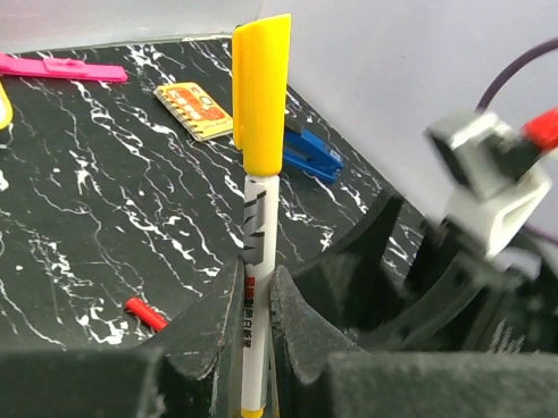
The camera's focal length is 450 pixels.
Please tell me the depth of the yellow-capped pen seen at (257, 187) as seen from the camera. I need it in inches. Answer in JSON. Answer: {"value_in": 4.9}
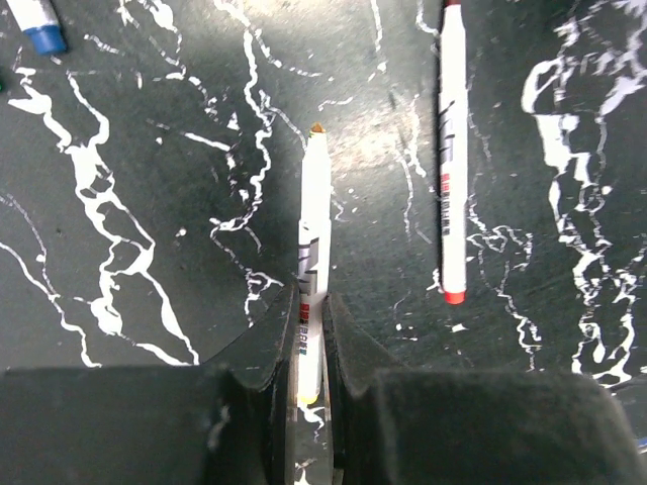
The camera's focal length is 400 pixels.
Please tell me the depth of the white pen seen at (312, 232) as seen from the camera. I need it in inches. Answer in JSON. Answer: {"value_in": 4.8}
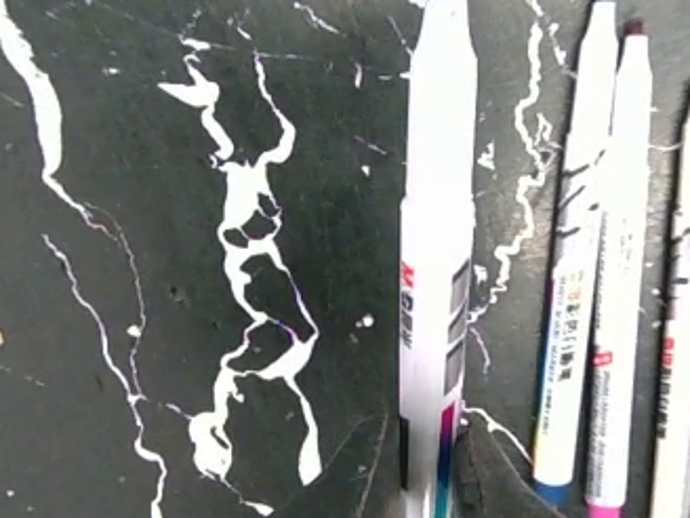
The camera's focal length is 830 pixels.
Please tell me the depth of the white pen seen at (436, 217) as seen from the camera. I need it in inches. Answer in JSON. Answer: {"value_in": 4.2}
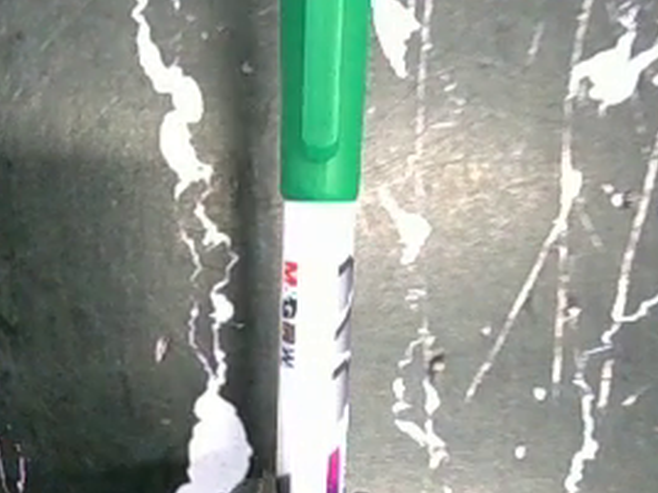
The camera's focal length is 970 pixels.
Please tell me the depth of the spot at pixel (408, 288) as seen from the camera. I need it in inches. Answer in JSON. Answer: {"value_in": 6.6}
